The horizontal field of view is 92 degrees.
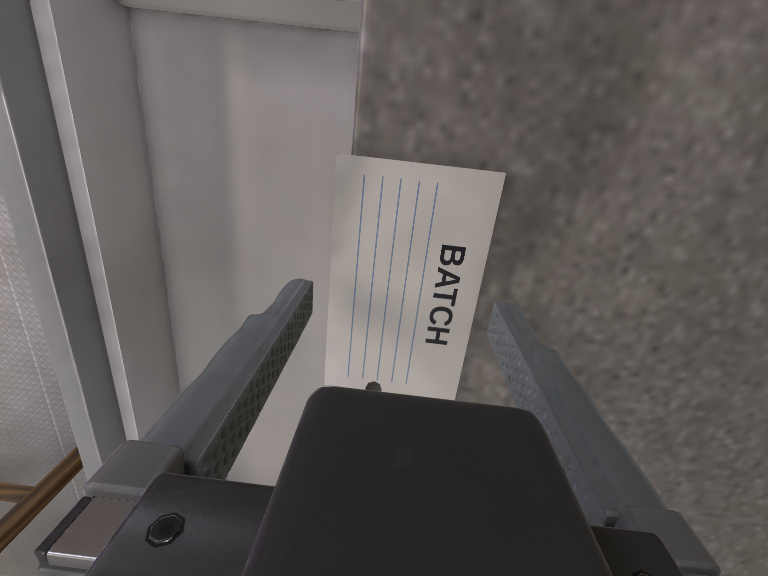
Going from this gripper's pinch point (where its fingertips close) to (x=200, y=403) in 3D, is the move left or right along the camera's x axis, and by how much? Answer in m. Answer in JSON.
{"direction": "left", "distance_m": 0.051}

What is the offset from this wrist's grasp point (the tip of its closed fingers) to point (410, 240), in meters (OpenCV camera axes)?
(0.005, -0.032, 0.009)

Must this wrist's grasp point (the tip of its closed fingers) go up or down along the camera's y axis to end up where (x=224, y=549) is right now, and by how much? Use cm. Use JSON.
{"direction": "down", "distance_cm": 2.6}

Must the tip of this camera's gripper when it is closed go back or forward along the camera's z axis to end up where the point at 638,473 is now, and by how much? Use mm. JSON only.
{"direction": "back", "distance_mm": 87}

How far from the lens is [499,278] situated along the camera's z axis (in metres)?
0.185

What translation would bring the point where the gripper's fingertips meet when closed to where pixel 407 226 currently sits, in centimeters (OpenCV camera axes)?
(0.3, -3.8, 0.7)

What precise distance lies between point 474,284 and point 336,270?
0.070 m

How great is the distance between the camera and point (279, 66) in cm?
27.9

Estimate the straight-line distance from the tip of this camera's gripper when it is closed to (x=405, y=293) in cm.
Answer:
2.1

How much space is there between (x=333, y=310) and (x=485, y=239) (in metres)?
0.085

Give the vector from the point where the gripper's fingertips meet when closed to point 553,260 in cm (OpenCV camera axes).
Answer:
(7.5, -2.2, 1.2)

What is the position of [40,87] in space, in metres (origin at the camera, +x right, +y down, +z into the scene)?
(-0.210, -0.123, 0.226)

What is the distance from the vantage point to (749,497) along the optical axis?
231mm

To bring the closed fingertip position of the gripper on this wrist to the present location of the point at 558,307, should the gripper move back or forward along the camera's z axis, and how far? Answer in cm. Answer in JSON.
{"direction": "forward", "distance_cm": 2.1}

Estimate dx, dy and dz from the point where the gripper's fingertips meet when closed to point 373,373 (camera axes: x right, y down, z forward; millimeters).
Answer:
(-14, 40, 40)

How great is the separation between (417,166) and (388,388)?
0.402 feet

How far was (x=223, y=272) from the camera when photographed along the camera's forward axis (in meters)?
0.348

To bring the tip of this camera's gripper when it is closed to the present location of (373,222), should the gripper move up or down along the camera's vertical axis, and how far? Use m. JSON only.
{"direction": "up", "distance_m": 0.040}

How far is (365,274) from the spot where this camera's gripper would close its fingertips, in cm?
2.9

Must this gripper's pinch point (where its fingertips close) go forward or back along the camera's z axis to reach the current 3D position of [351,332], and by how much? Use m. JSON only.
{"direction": "forward", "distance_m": 0.031}
